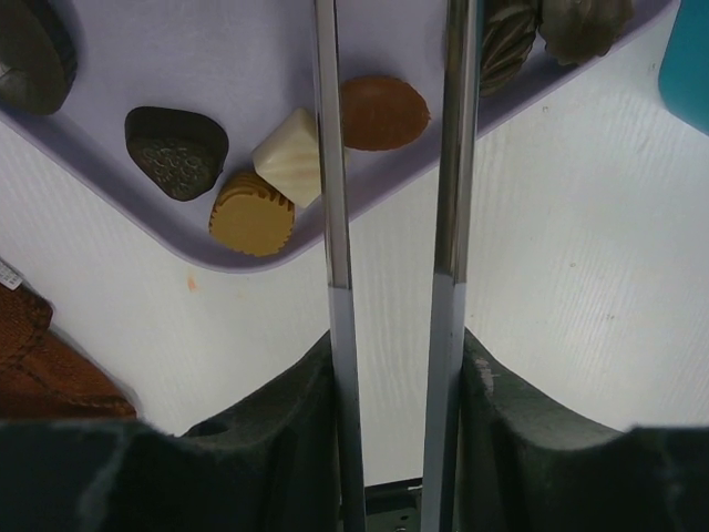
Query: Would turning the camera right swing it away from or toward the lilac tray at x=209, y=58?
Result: away from
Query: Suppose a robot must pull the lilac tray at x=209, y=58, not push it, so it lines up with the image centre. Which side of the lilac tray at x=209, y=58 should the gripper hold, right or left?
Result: right
